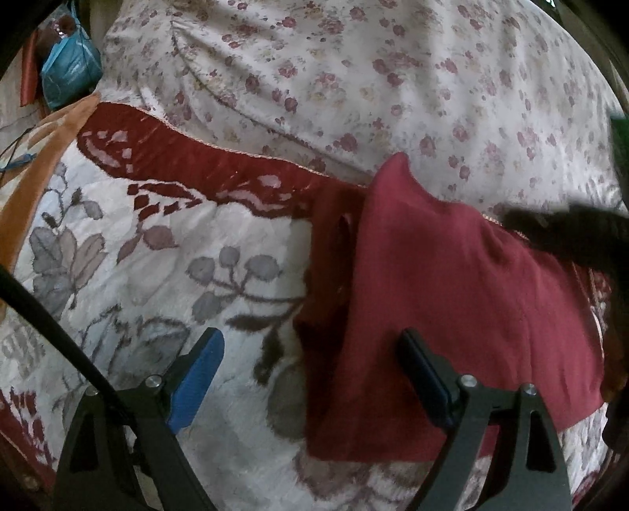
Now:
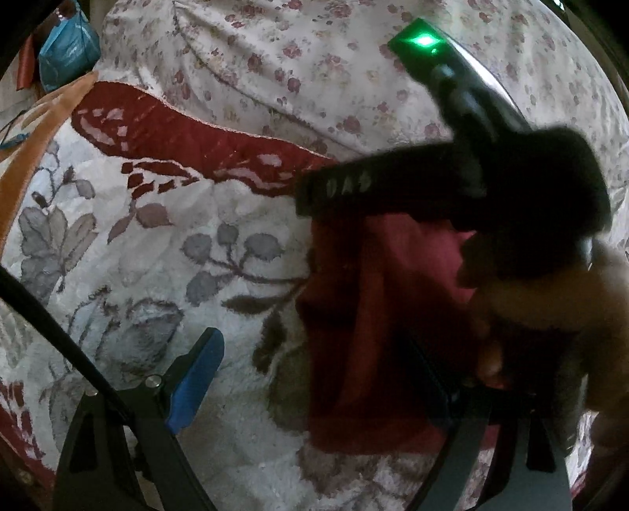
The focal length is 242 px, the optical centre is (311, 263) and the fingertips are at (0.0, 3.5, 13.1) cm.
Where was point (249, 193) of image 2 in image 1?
[249, 215]
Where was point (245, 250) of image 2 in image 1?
[246, 271]
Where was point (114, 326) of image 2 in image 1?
[126, 343]
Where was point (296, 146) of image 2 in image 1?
[295, 165]
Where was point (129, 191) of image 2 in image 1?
[135, 212]
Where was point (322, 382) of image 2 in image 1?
[316, 393]
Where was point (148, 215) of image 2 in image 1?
[155, 237]
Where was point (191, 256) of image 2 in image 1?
[196, 278]
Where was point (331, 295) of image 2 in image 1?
[326, 312]
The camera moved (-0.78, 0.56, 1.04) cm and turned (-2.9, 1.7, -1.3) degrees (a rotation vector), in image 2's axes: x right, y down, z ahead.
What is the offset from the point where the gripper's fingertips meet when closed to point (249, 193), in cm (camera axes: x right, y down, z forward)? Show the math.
Same point in image 1: (249, 215)
Lens distortion: small
Corrected for the turn = (249, 215) rotated by (2.9, -1.7, 1.3) degrees = (242, 200)
Shift in x = 242 − 249 = -7 px, too small to triangulate
Depth ≈ 20.5 cm
Right of the camera ≈ -5.6 cm
Down from the camera ≈ -6.3 cm
Offset = (right, down, depth) − fingertips = (-5.6, -6.3, 20.5) − (0.0, 3.5, 13.1) = (-5.6, -9.8, 7.4) cm
Between the fingers? no
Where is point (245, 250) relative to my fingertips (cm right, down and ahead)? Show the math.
Same point in image 1: (246, 271)
Lens distortion: small
Corrected for the turn = (246, 271) rotated by (2.9, -1.7, 1.3) degrees = (238, 257)
Shift in x = 238 − 245 = -7 px, too small to triangulate
Depth ≈ 16.8 cm
Right of the camera = (x − centre x) × depth ÷ focal length = (245 − 311) × 16.8 ÷ 242 = -4.6 cm
Down from the camera = (y − centre y) × depth ÷ focal length = (250 − 263) × 16.8 ÷ 242 = -0.9 cm
Offset = (right, down, depth) − fingertips = (-4.6, -0.9, 16.8) − (0.0, 3.5, 13.1) = (-4.6, -4.4, 3.7) cm
Between the fingers? no
